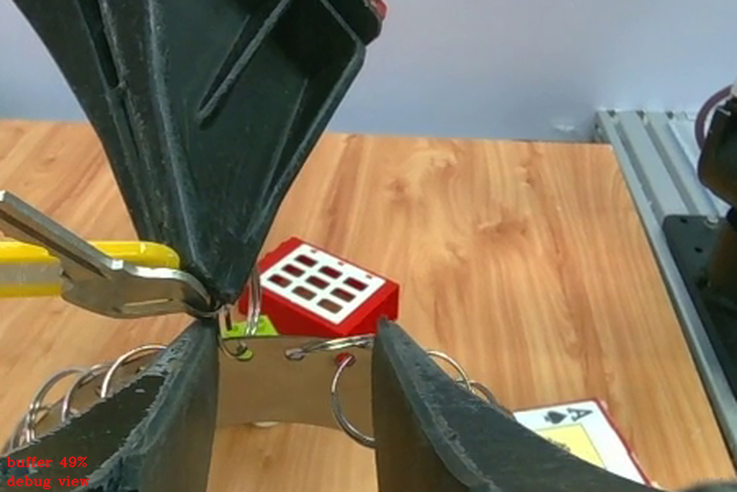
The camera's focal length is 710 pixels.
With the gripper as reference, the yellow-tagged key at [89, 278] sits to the left.
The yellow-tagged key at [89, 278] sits 5 inches from the camera.
